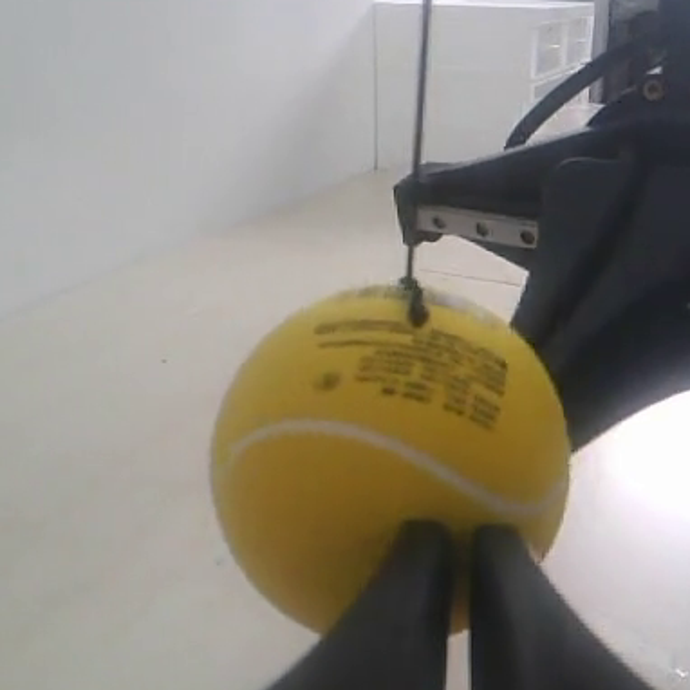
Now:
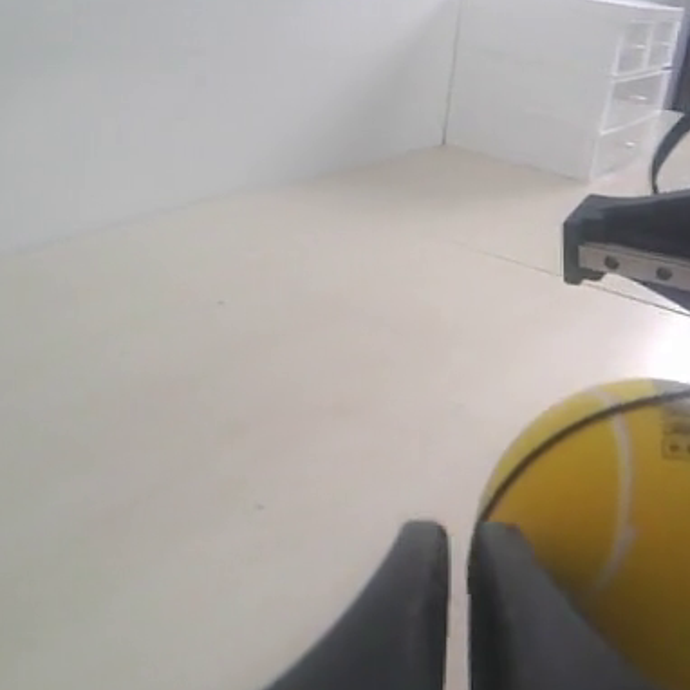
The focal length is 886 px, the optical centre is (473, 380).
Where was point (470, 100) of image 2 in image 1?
[397, 120]
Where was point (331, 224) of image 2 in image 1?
[272, 262]
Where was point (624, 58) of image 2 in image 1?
[541, 60]
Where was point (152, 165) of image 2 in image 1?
[83, 228]
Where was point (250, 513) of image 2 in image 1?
[215, 561]
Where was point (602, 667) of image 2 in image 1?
on the gripper
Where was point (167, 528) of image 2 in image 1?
[132, 587]
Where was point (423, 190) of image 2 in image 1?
[361, 215]
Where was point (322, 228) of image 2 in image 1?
[263, 266]
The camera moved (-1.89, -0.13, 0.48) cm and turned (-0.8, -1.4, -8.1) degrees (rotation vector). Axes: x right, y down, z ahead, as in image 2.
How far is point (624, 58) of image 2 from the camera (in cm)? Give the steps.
Same point in image 1: (541, 60)
Lens distortion: small
With the camera's turn undone = (541, 60) rotated by (0.8, 1.4, 8.1) degrees = (609, 60)
Shift in x = 609 - 624 = -15 px
Pixels from centre = 609 - 473 = 136 px
Depth = (focal length * move right - pixels from centre * move ahead) / shift = (886 * (-1.89) - 136 * 0.48) / (-15) = (-1674.54 - 65.28) / (-15) = -1739.82 / (-15) = 116.0 cm
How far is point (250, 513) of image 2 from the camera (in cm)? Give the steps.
Same point in image 1: (215, 561)
Lens distortion: small
With the camera's turn undone = (215, 561) rotated by (0.8, 1.4, 8.1) degrees = (217, 511)
Shift in x = 217 - 250 = -33 px
Pixels from centre = 217 - 473 = -256 px
Depth = (focal length * move right - pixels from centre * move ahead) / shift = (886 * (-1.89) - (-256) * 0.48) / (-33) = (-1674.54 - (-122.88)) / (-33) = -1551.66 / (-33) = 47.0 cm
